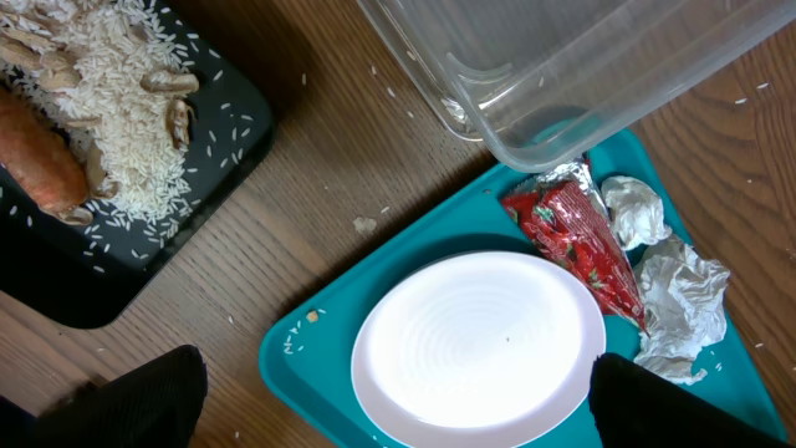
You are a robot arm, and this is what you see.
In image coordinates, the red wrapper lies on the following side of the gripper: right.
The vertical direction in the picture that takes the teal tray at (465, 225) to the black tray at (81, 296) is down.
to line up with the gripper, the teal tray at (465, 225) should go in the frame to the left.
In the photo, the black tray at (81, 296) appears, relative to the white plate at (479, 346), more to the left.
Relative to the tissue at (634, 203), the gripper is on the left.
